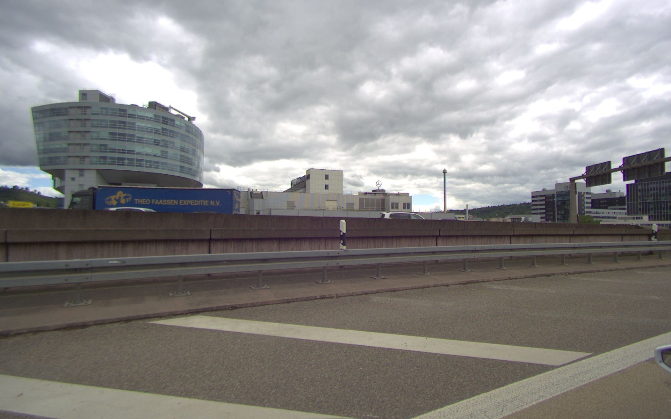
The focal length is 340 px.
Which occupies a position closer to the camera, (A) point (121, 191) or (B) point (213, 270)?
(B) point (213, 270)

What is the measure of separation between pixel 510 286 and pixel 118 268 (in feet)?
23.2

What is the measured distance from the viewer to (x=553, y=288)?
23.2 ft

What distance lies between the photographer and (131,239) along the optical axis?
6.02 metres

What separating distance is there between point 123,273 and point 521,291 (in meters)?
6.88

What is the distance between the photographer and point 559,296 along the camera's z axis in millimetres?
6445

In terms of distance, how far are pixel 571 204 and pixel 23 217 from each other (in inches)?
2017

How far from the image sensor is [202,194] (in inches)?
1343

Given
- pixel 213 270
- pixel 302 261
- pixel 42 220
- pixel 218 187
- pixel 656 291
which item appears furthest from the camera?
pixel 218 187

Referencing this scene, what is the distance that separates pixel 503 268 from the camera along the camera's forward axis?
887cm

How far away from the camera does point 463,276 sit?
7.67m

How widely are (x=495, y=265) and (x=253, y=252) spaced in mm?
6490

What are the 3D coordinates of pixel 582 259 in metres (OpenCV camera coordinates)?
(7.87, 1.47, 11.07)

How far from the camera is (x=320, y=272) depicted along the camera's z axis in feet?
22.5

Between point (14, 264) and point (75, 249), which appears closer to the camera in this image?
point (14, 264)

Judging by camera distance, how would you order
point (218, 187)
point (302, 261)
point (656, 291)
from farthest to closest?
point (218, 187) > point (656, 291) > point (302, 261)

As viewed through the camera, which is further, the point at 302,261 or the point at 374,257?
the point at 374,257

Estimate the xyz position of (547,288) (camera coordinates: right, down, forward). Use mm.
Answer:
(4280, 1499, 7041)

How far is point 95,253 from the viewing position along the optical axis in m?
5.76

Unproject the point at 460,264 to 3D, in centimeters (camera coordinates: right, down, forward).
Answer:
(311, 128, 877)

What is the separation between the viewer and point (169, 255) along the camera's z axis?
6.35 m

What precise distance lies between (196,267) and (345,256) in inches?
107

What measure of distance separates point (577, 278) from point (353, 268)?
534cm
